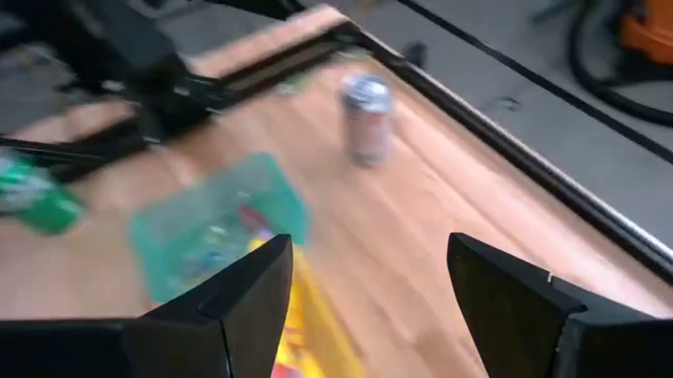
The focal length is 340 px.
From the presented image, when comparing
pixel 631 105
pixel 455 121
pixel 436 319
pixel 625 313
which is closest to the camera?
pixel 625 313

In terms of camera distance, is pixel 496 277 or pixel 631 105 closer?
pixel 496 277

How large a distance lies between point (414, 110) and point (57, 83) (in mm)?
2532

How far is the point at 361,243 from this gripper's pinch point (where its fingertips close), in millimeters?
330

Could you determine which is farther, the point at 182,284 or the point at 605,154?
the point at 605,154

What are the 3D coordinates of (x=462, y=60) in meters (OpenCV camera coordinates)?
(0.706, -0.767, 2.013)

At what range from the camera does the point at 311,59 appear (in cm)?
64.0

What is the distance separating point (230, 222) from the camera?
0.464 metres

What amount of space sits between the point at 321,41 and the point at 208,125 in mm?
281

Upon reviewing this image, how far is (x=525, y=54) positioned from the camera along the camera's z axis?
79.09 inches

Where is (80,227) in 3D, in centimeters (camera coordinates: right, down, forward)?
(-37.0, 5.3, 47.5)

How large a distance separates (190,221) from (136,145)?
0.187m

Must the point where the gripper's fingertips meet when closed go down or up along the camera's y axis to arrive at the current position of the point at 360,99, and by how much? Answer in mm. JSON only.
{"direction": "up", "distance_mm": 128}

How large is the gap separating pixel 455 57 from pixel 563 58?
61.1 centimetres

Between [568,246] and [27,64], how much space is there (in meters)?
3.137

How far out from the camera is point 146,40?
45.7cm

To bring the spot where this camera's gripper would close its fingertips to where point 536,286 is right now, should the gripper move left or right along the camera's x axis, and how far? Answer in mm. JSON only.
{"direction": "right", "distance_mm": 29}

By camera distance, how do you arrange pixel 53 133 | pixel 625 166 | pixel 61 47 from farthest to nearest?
pixel 625 166 → pixel 61 47 → pixel 53 133

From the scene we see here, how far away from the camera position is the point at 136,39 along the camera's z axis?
1.478 feet

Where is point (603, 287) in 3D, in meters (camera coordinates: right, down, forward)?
(0.295, 0.111, 0.383)

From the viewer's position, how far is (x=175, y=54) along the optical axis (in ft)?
1.579

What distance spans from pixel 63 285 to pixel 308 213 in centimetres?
32.2

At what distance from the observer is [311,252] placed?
0.433 meters

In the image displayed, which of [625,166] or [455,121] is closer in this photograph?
[455,121]

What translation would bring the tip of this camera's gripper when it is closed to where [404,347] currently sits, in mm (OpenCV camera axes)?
(55, 150, 253)

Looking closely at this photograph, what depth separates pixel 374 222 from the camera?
0.452 metres

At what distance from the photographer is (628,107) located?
66.63 inches
